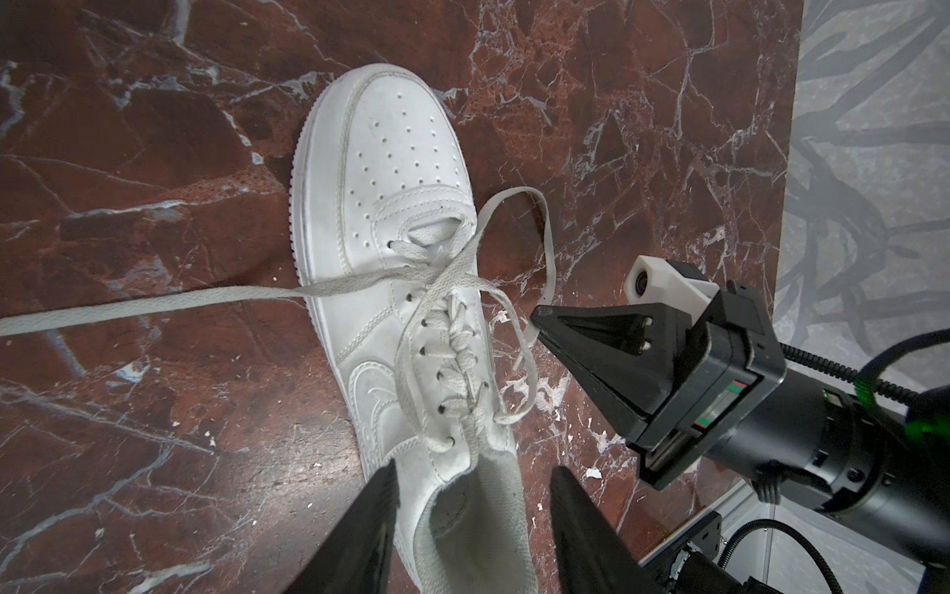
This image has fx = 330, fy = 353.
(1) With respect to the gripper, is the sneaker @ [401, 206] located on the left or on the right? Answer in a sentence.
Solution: For alignment with the sneaker @ [401, 206], the direction of travel is left.
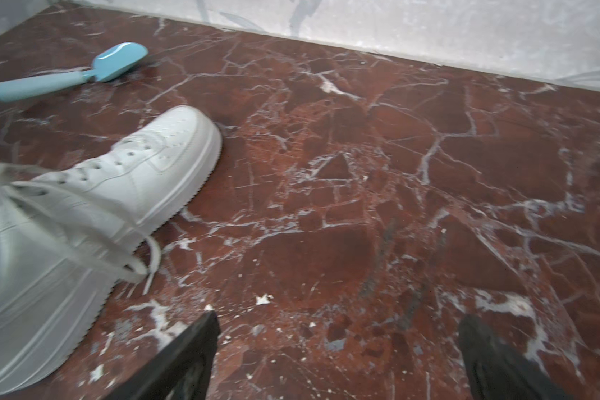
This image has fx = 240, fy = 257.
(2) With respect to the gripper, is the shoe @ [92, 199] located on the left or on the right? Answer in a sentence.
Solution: For alignment with the shoe @ [92, 199], the direction of travel is left.
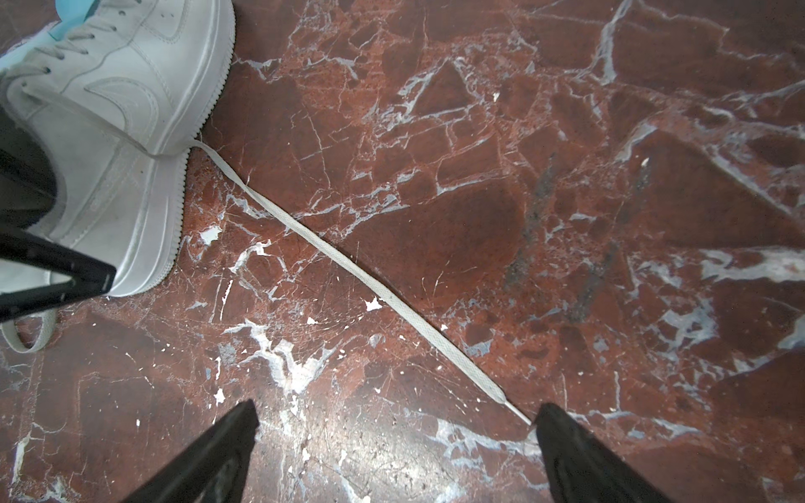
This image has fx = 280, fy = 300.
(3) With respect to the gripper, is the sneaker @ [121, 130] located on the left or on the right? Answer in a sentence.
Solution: For alignment with the sneaker @ [121, 130], the direction of travel is left.
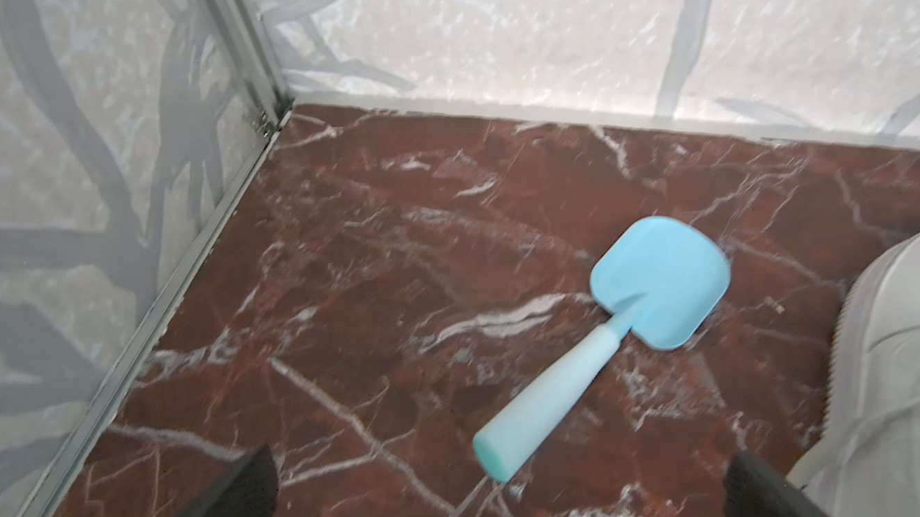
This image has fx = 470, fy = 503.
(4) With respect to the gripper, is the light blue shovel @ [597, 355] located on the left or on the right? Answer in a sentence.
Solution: For alignment with the light blue shovel @ [597, 355], the direction of travel is right.
